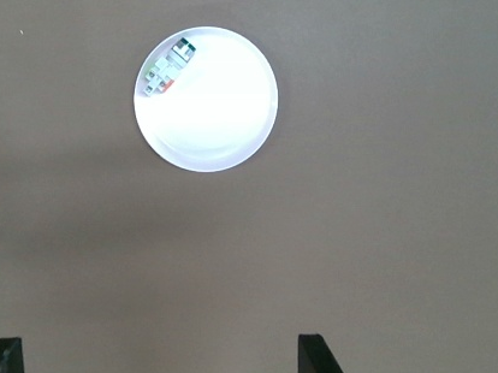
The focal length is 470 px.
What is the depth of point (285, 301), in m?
0.664
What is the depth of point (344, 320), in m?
0.666
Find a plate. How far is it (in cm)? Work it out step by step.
Position in the image: (211, 119)
Opposite edges: (205, 27), (205, 171)
Size in the image = 171 - 27 = 144 px
Actual size ~ 18.5 cm
Depth = focal length * actual size / size in the image = 470 * 18.5 / 144 = 60.4 cm
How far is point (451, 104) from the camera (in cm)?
60.1
